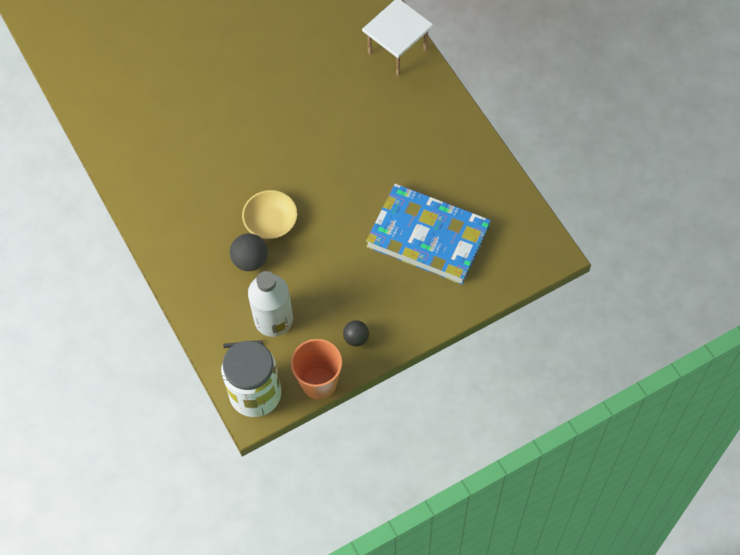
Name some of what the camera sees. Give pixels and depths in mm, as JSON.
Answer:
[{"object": "cup", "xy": [317, 367], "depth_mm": 2221}, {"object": "book", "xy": [428, 233], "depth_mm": 2304}]

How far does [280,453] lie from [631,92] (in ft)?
4.126

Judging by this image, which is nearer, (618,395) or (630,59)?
(618,395)

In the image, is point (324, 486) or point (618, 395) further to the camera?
point (324, 486)

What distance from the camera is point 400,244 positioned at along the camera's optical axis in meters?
2.296

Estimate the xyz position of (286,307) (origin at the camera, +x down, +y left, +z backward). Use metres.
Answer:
(0.047, 0.133, -2.184)

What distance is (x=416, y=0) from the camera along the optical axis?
3533 millimetres

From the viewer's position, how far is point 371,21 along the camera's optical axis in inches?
95.64

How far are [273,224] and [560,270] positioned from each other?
1.615 ft

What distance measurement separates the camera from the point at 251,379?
2.082 m

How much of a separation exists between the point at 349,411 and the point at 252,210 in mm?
833

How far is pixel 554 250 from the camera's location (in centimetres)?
231.2

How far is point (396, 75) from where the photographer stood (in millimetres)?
2468

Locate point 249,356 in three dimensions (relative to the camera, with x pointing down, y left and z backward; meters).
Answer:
(0.121, 0.184, -2.098)

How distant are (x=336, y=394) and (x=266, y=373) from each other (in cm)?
16.5

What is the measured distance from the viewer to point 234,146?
241.1 cm

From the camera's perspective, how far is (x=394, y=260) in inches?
90.89

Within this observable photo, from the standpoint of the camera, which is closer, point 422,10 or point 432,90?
point 432,90
